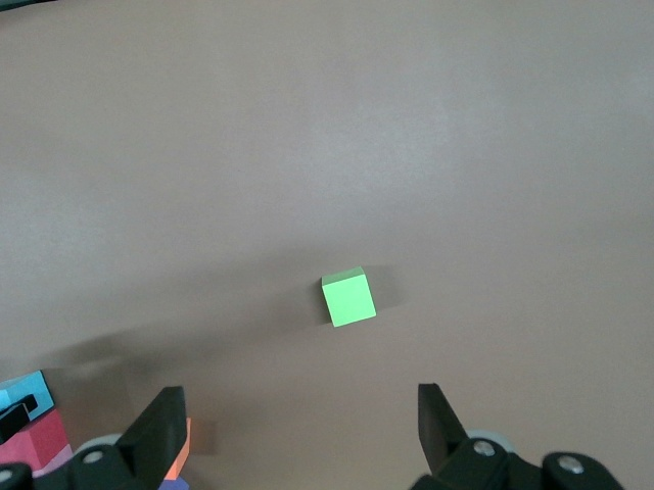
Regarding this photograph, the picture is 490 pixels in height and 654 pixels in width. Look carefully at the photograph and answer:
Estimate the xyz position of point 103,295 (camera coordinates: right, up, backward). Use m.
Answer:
(-0.336, -0.073, -0.585)

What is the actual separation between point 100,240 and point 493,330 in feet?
1.977

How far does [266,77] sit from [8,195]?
1.342 ft

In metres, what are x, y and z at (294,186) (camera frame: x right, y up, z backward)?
(-0.050, 0.087, -0.574)

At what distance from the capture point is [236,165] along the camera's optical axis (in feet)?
1.864

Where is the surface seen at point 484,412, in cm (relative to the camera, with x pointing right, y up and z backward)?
(24.5, -26.3, -61.9)

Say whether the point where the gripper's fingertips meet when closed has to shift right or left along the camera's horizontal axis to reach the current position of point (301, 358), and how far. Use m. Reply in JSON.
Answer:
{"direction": "left", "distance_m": 0.031}

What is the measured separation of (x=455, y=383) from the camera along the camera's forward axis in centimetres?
61.2

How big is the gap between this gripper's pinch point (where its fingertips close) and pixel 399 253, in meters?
0.442

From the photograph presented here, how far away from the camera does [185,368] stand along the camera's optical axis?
0.600 metres

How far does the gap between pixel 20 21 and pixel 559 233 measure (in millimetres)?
822

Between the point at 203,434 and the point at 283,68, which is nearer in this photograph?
the point at 283,68

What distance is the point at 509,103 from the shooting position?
0.566 m

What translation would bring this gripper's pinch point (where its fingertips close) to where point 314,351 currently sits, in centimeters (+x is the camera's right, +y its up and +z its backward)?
(-1.2, -10.0, -43.7)

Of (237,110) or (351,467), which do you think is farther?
(351,467)

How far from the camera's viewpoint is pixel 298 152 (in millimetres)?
568

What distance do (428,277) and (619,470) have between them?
452 millimetres

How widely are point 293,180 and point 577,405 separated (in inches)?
22.35

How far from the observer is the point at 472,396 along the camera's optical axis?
61.5 centimetres

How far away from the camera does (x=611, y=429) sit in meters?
0.626

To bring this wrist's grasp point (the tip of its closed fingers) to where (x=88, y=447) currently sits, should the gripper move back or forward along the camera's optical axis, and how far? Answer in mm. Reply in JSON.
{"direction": "back", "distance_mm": 56}

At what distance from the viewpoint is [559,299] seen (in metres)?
0.601

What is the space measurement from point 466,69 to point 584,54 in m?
0.171

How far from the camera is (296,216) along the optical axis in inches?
22.78

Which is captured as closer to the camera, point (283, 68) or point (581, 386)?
point (283, 68)
